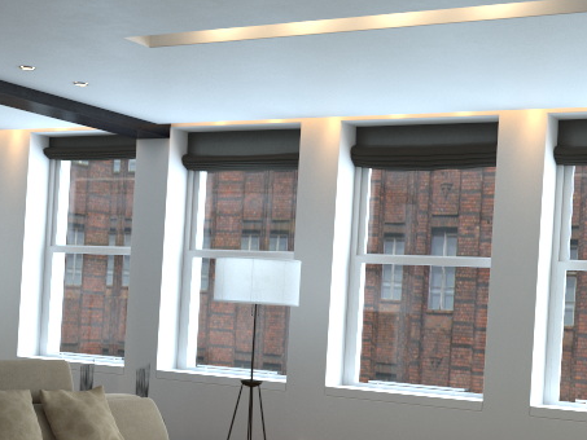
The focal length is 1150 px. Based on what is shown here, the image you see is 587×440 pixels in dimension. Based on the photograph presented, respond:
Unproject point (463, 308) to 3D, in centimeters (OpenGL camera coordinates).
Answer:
(144, -75, -975)

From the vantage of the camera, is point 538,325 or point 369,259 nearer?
point 538,325

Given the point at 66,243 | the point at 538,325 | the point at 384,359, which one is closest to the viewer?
the point at 538,325

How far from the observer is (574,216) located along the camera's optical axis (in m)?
9.40

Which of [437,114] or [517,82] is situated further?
[437,114]

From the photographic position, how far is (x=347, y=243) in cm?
1028

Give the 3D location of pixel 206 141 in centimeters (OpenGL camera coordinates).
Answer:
(-84, 75, -1118)

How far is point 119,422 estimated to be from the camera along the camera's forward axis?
7.12m

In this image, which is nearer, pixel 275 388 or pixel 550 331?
pixel 550 331

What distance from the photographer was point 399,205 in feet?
33.4

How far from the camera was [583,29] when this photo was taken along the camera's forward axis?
656cm

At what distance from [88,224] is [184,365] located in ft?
6.30

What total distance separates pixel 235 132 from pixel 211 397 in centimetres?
253

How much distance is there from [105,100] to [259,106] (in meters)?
1.31

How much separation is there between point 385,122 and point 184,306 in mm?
2745

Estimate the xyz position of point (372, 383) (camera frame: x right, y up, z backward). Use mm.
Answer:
(700, -1450, -10100)

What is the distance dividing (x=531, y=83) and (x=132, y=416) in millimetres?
3566

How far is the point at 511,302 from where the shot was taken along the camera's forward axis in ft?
30.2

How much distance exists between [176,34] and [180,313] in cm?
423

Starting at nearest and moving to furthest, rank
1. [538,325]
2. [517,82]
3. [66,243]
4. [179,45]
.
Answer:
1. [179,45]
2. [517,82]
3. [538,325]
4. [66,243]

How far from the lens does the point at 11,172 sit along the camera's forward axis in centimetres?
1203

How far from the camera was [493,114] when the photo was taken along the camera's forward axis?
31.0ft

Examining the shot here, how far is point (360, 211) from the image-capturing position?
408 inches
